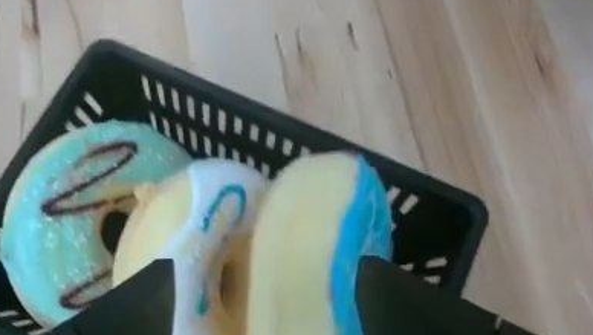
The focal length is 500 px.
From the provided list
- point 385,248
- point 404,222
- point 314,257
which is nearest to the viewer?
point 314,257

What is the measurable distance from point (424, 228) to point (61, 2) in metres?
0.216

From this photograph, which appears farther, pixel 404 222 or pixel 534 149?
pixel 534 149

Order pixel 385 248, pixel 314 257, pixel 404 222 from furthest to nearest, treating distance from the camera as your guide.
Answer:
1. pixel 404 222
2. pixel 385 248
3. pixel 314 257

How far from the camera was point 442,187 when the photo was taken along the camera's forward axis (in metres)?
0.174

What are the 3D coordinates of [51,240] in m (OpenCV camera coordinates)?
(-0.079, 0.023, 0.148)

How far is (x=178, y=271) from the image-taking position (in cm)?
13.6

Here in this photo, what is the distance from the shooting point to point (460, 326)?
0.246 feet

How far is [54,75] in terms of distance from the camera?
23.9 cm

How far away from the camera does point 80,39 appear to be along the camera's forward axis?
0.811 feet

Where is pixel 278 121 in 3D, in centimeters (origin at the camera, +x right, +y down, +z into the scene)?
(-0.7, -1.6, 18.1)

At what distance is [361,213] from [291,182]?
21 millimetres

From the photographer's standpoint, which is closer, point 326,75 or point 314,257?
point 314,257

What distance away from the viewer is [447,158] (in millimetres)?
236

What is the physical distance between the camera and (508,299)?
0.216 metres

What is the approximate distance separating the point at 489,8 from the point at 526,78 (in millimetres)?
42

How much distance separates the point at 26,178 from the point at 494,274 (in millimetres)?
188

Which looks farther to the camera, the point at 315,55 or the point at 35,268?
the point at 315,55

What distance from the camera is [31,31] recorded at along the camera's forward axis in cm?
24.7

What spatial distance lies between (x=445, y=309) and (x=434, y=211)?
100mm

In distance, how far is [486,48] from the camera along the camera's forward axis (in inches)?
10.16

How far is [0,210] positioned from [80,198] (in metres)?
0.033

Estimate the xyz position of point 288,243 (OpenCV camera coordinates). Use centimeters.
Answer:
(-0.3, 2.0, 13.0)
